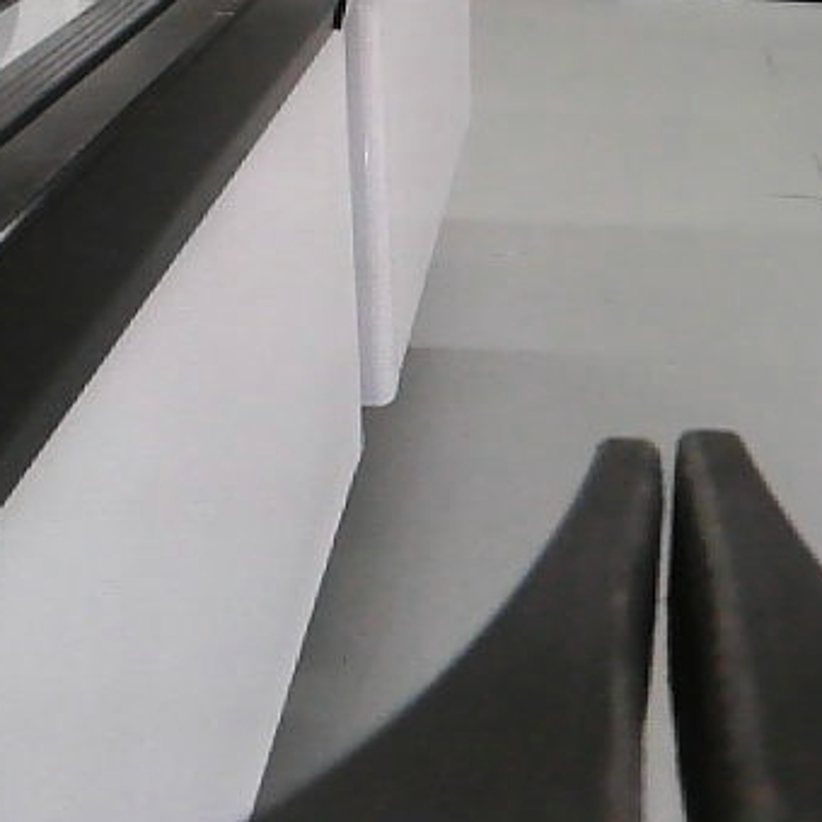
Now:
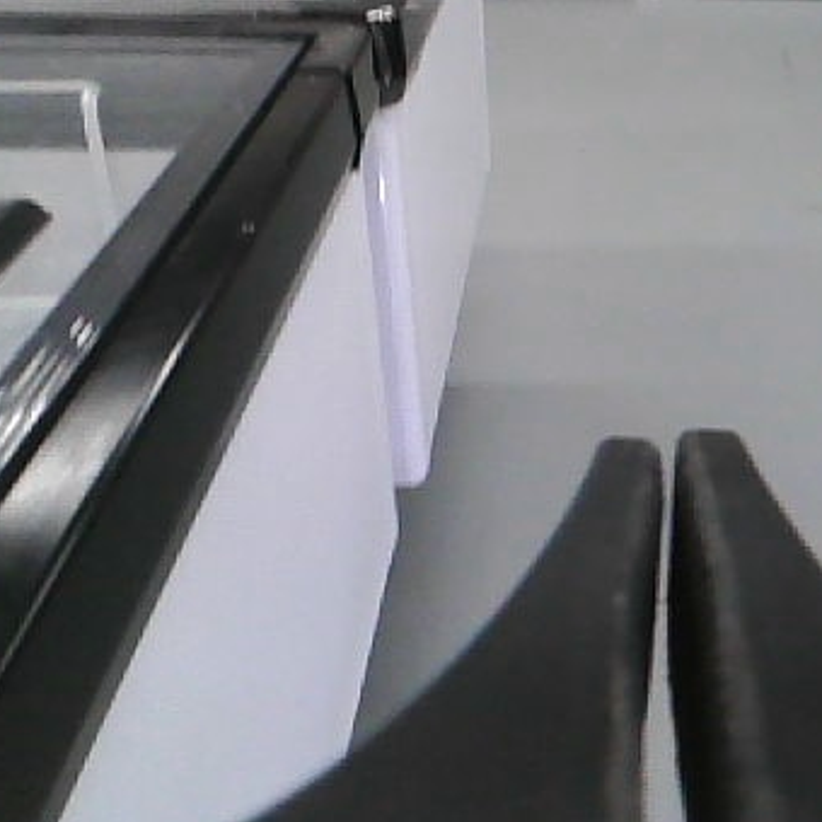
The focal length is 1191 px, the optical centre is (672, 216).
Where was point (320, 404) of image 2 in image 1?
[288, 258]
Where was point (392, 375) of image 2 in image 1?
[362, 275]
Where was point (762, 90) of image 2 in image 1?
[743, 81]
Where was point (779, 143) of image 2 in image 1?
[759, 131]
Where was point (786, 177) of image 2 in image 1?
[765, 162]
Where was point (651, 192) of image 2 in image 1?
[629, 169]
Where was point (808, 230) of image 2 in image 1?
[786, 212]
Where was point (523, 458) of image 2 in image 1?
[489, 410]
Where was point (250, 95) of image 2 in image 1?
out of view
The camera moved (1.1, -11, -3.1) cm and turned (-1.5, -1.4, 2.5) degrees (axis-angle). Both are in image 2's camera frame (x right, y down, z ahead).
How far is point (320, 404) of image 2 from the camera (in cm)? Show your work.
Same point in image 1: (288, 258)
Lens distortion: small
Without the rotation = (288, 258) rotated by (1.5, 1.4, -2.5) degrees = (322, 243)
Parallax in y = 243 - 404 = -161 px
Pixels from centre = 243 - 216 = 27 px
Depth = (focal length × move down - pixels from centre × move ahead) / parallax = (1191 × (-11) - 27 × (-3.1)) / (-161) = (-13101 - (-83.7)) / (-161) = -13017.3 / (-161) = 80.9 cm
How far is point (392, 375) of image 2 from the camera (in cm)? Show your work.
Same point in image 1: (362, 275)
Lens distortion: small
Without the rotation = (362, 275) rotated by (1.5, 1.4, -2.5) degrees = (395, 256)
Parallax in y = 256 - 375 = -119 px
Pixels from centre = 256 - 216 = 40 px
Depth = (focal length × move down - pixels from centre × move ahead) / parallax = (1191 × (-11) - 40 × (-3.1)) / (-119) = (-13101 - (-124)) / (-119) = -12977 / (-119) = 109.1 cm
